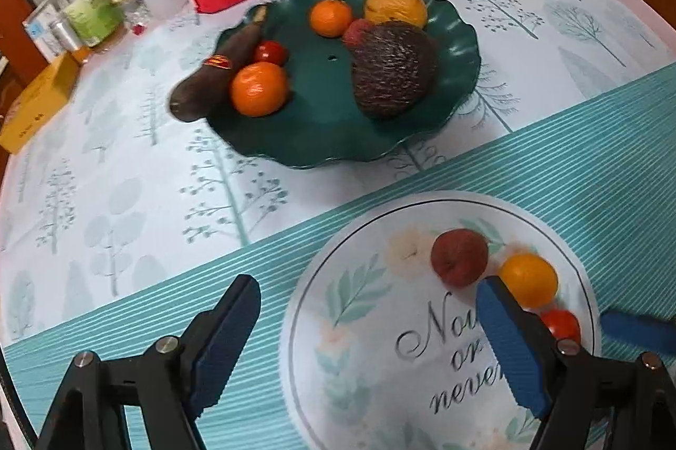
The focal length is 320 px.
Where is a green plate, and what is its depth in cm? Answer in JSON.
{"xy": [320, 127], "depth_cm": 23.3}
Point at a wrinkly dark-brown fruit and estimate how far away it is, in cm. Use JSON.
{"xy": [393, 67], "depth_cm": 19.5}
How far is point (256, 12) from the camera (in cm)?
28.5
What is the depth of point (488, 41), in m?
0.272
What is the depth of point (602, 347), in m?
0.151
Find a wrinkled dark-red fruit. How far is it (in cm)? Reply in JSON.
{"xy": [460, 252], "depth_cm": 16.4}
